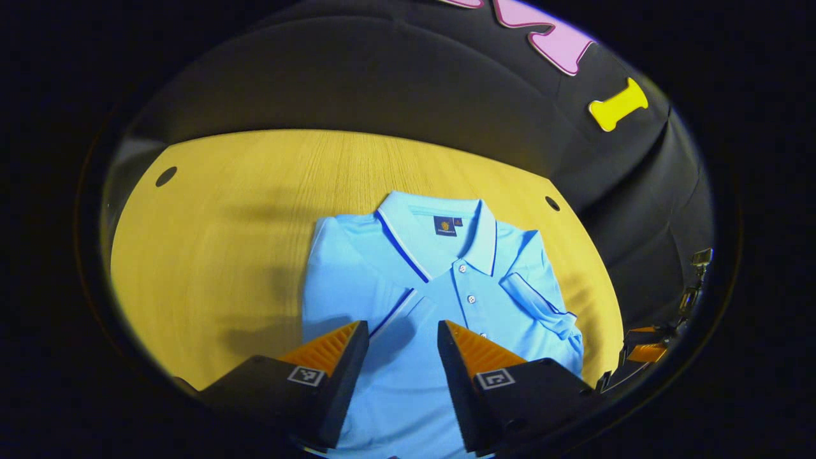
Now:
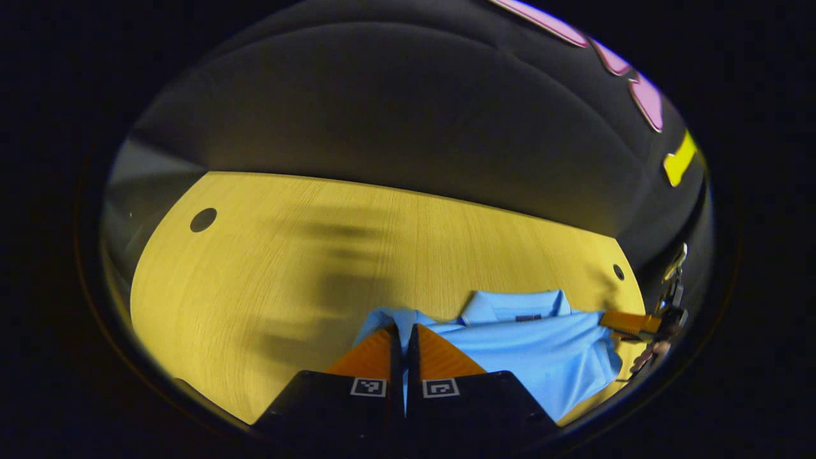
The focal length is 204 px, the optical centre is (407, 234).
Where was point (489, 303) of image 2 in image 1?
[405, 201]
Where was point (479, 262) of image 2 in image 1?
[397, 179]
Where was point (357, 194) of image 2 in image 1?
[291, 138]
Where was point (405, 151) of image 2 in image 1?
[329, 97]
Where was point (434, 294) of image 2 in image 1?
[354, 201]
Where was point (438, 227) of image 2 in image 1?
[359, 156]
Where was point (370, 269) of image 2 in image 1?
[298, 187]
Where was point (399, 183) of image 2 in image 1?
[326, 126]
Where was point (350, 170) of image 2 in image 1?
[285, 120]
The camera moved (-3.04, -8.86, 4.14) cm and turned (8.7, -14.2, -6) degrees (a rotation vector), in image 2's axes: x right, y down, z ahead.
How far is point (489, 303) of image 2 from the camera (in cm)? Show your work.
Match in image 1: (405, 201)
Lens distortion: too large to triangulate
Depth ≈ 21.2 cm
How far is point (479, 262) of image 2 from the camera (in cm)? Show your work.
Match in image 1: (397, 179)
Lens distortion: too large to triangulate
Depth ≈ 26.1 cm
